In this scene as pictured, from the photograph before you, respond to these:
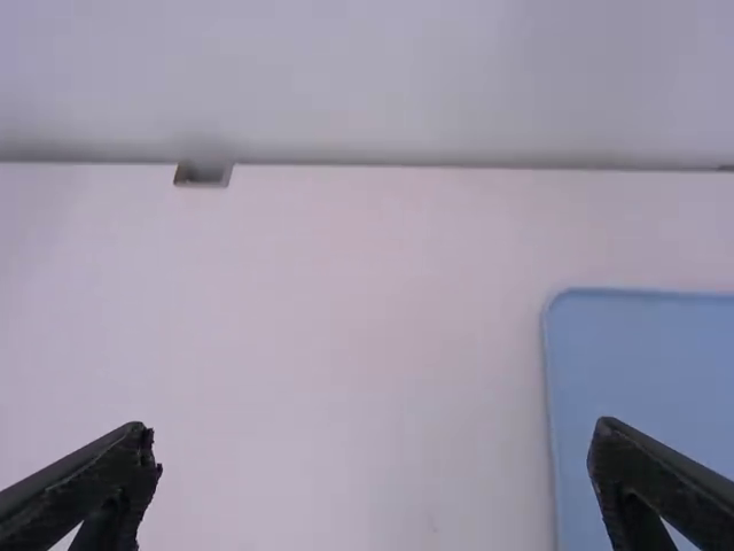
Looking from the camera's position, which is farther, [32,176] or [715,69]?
[32,176]

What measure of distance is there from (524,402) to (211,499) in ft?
0.90

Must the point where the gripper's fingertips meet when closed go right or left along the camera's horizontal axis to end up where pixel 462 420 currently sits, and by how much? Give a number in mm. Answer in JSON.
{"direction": "right", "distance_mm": 79}

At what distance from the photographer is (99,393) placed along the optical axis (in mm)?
410

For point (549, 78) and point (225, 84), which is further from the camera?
point (225, 84)

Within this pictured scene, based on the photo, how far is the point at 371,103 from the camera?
44.2cm

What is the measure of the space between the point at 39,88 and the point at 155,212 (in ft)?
0.55

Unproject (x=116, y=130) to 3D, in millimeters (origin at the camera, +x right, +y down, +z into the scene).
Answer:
(-286, -171, 506)

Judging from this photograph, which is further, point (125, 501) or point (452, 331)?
point (452, 331)

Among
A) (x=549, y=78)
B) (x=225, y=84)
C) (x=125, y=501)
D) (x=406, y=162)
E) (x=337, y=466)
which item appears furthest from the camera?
(x=406, y=162)

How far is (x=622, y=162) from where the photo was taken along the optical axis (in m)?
0.49

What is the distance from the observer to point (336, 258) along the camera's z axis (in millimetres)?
450

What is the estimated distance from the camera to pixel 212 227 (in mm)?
474

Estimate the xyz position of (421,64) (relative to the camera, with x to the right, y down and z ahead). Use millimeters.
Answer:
(47, -192, 398)

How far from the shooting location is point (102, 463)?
78 millimetres

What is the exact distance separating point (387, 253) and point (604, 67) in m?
0.25

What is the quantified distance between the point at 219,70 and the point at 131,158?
0.20 m

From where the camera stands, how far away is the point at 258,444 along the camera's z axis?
1.259 ft

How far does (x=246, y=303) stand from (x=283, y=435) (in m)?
0.13

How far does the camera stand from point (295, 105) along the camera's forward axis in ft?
1.48

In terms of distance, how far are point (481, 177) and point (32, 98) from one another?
1.589 ft

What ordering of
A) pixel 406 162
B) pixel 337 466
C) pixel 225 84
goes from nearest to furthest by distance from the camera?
pixel 337 466, pixel 225 84, pixel 406 162

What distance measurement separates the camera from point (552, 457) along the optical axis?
0.36 meters

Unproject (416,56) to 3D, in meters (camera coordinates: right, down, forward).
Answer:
(0.042, -0.196, 0.391)

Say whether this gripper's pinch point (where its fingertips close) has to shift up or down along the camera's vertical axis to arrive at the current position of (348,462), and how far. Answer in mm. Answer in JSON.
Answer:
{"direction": "down", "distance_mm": 116}

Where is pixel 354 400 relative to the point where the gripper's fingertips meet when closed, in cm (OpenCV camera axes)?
(-1.2, 6.9, 29.9)

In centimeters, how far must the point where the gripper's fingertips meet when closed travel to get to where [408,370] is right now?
31.1
